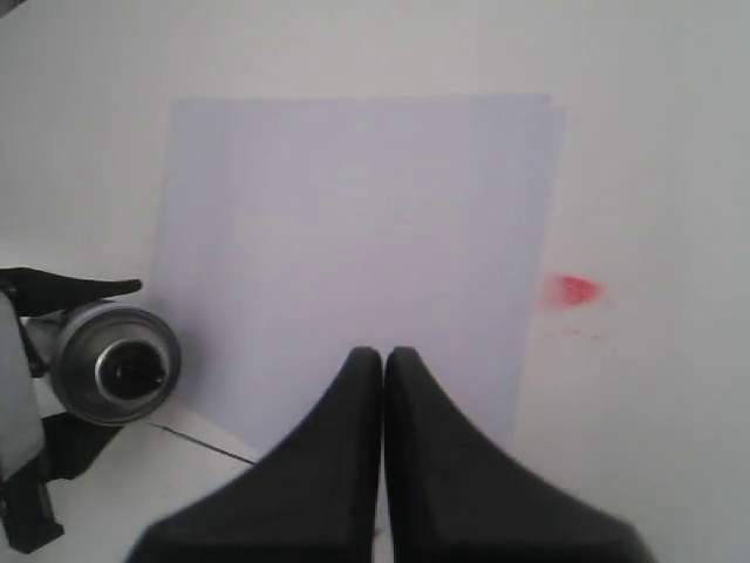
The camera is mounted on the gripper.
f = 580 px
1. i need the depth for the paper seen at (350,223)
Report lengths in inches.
12.1 inches.
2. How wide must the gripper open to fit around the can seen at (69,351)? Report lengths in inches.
2.5 inches.
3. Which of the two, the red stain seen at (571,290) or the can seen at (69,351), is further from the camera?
The can.
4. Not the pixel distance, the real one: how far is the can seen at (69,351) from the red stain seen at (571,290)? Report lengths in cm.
24.2 centimeters.
